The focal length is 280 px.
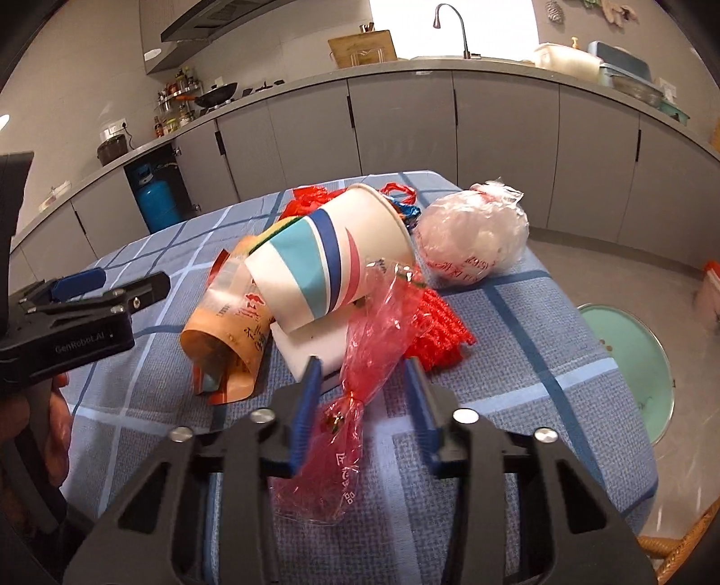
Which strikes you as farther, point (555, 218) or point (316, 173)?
point (316, 173)

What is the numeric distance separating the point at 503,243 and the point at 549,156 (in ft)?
3.359

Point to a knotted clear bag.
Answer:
(473, 234)

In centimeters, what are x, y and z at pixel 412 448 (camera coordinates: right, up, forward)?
(2.7, -7.9, 12.6)

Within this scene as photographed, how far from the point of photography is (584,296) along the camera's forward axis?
800 mm

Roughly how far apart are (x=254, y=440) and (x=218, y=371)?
0.116m

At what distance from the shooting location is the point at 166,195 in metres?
1.453

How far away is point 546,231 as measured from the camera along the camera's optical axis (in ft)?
3.371

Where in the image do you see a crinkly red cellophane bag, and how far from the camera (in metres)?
(360, 360), 0.117 metres

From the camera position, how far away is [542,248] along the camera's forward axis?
1035mm

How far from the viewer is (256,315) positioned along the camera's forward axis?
19.4cm

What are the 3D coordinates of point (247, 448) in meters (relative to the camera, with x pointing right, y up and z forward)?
(-0.030, -0.041, 0.062)

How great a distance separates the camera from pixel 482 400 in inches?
5.45

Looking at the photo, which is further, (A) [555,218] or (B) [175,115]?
(B) [175,115]

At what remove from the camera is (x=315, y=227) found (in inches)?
5.97

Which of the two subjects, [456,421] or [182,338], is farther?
[182,338]

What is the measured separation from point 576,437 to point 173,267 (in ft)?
1.499

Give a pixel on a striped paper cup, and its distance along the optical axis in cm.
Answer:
(333,256), 14.4 cm

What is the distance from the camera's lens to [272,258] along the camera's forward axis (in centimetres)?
14.3

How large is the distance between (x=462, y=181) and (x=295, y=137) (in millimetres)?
789
